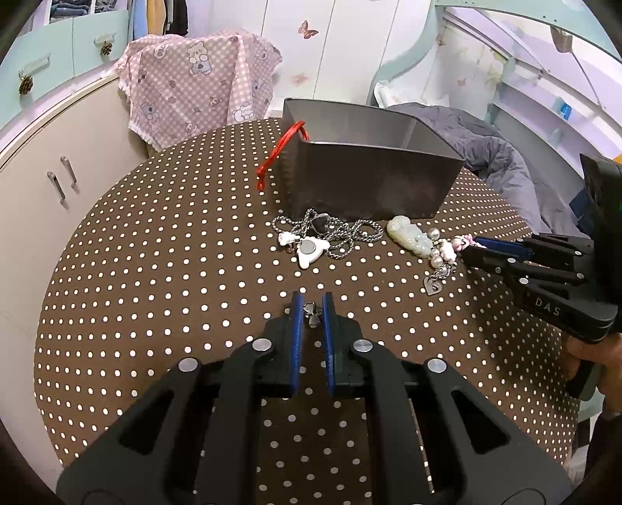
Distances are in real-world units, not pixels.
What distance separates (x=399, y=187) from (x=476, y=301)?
0.363 ft

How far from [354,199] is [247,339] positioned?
4.68 inches

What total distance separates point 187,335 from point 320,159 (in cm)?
12.7

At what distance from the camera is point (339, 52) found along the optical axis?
117.4 cm

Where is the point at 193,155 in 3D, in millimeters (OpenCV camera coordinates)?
(-127, -91, 224)

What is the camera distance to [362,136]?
23.3 cm

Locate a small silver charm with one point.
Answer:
(312, 312)

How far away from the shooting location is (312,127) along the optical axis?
0.707 ft

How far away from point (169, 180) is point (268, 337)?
7.34 inches

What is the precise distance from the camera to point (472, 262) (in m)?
0.170

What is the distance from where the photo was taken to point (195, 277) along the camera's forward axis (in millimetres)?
136

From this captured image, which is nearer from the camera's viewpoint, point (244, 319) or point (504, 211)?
point (244, 319)

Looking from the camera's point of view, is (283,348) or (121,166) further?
(121,166)

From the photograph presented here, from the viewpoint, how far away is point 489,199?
0.274m

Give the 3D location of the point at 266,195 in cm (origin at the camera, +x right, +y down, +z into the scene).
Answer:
(-3.8, -3.8, 19.7)

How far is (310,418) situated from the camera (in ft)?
0.307

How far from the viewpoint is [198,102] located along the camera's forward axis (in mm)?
697
